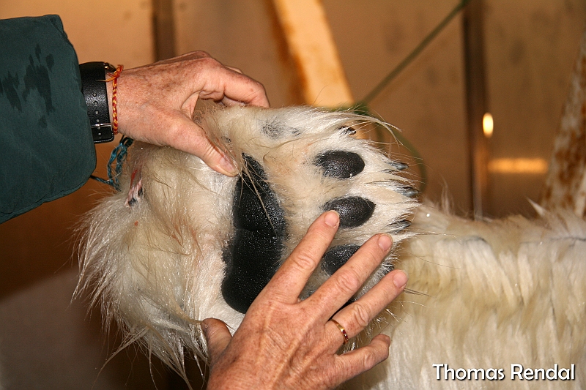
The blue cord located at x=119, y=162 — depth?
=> That's 65.4 cm.
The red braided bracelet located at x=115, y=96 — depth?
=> That's 59.1 cm.
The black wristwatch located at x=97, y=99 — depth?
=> That's 58.8 cm.
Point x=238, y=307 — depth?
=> That's 57.9 cm.
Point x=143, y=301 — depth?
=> That's 60.6 cm.
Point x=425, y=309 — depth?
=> That's 66.0 cm.
